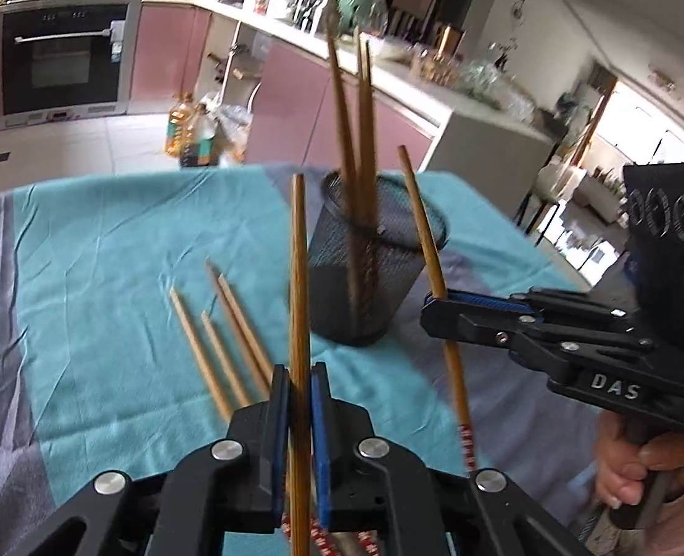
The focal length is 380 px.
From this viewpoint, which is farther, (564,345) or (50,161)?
(50,161)

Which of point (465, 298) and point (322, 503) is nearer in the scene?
point (322, 503)

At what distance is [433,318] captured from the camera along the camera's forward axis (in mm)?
172

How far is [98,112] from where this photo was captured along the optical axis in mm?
1771

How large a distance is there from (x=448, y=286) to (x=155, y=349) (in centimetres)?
27.4

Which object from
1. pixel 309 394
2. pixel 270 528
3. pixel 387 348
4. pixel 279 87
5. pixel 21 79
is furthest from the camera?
pixel 21 79

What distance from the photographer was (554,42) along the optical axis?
158.83 inches

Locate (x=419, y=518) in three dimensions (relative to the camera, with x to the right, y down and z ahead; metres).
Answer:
(0.015, 0.043, 0.058)

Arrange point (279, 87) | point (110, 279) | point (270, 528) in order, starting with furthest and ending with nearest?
point (279, 87)
point (110, 279)
point (270, 528)

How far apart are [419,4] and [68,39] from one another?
3.123 m

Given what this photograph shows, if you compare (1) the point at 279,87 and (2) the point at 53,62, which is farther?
(2) the point at 53,62

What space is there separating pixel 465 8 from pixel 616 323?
14.988ft

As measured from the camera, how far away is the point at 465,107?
0.794 meters

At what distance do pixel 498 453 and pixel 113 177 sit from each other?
392mm

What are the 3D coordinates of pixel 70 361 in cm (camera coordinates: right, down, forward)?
(-15.7, 5.0, 17.7)

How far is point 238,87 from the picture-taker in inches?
59.68

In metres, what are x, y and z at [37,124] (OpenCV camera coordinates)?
(-1.739, -0.914, 1.551)

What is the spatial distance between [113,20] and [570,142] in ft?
20.597

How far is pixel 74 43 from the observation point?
4.546 feet

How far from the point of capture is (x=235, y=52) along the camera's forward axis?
1431 mm

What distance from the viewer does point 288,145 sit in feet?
3.915

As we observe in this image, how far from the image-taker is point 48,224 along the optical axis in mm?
234

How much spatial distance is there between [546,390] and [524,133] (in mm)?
822
